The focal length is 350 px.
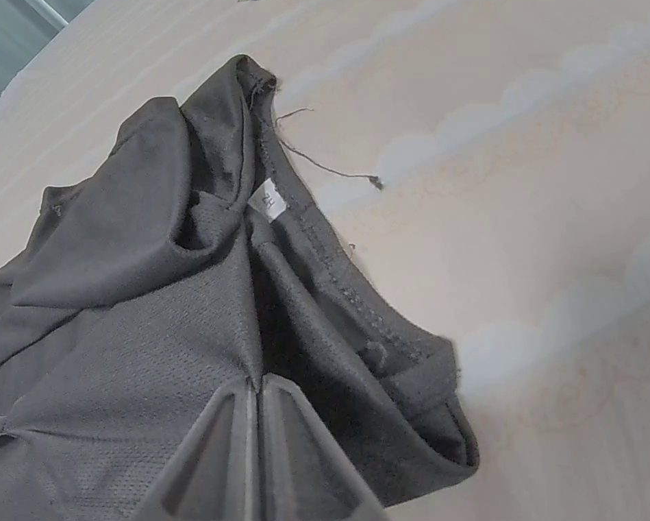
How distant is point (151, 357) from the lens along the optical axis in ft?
0.395

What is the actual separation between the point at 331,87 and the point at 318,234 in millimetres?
83

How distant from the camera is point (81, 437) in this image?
0.127 meters

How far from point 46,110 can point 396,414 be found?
616 millimetres

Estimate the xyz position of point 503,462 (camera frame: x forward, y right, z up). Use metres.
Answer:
(0.084, 0.047, -0.052)

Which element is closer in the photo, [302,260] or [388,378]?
[388,378]

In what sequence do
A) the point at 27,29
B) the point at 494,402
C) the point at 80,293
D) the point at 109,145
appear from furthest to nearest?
the point at 27,29
the point at 109,145
the point at 80,293
the point at 494,402

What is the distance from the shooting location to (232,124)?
15.6 centimetres

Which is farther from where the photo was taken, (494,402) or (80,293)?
(80,293)

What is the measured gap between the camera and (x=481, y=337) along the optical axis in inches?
3.91

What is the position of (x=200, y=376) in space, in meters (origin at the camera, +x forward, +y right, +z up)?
(0.109, -0.039, -0.039)

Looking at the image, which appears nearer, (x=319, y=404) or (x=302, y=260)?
(x=319, y=404)

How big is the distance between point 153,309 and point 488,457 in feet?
0.404

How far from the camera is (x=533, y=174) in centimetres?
11.0

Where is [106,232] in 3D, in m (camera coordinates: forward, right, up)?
(0.158, -0.110, 0.011)

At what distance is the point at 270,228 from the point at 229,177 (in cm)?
3.2

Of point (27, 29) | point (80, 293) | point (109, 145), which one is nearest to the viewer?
point (80, 293)

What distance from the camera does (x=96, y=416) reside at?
124 mm

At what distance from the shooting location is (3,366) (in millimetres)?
180

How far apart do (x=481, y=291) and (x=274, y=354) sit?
6.5 cm

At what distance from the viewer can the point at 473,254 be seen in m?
0.110

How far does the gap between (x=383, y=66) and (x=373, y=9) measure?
5.4cm

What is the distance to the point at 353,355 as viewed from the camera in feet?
0.329
